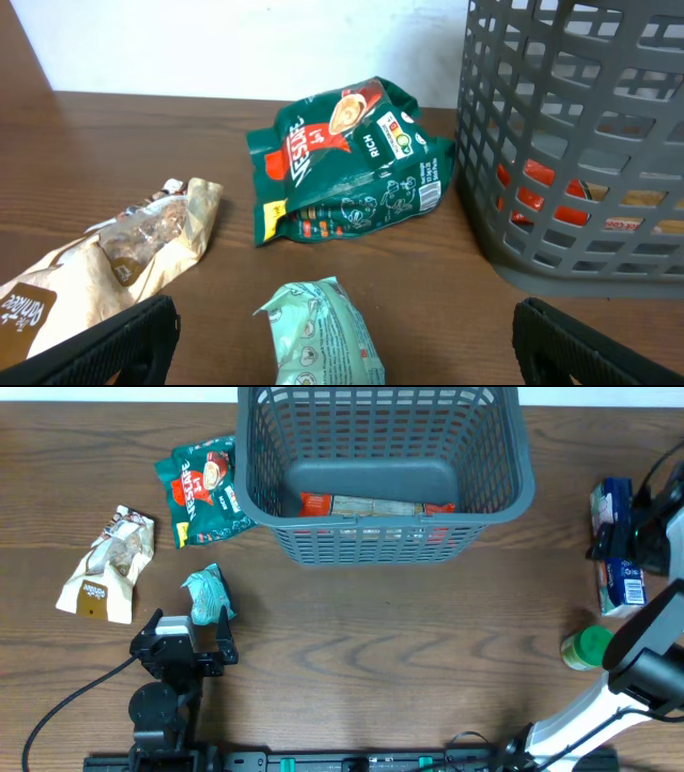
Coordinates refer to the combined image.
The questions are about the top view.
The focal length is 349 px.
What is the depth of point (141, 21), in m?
0.552
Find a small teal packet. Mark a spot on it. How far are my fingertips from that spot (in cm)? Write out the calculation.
Where the fingertips would meet: at (341, 315), depth ~ 9.5 cm
Small teal packet: at (322, 332), depth ~ 21.4 cm
Ahead = object depth - fingertip depth = 21.4 - 9.5 = 11.9 cm
Right of the fingertips ~ -1.3 cm
Down from the fingertips ~ 5.2 cm
Total distance = sqrt(ahead**2 + right**2 + down**2) = sqrt(11.9**2 + (-1.3)**2 + 5.2**2) = 13.1 cm
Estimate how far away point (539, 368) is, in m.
0.083
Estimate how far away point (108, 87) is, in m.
0.624
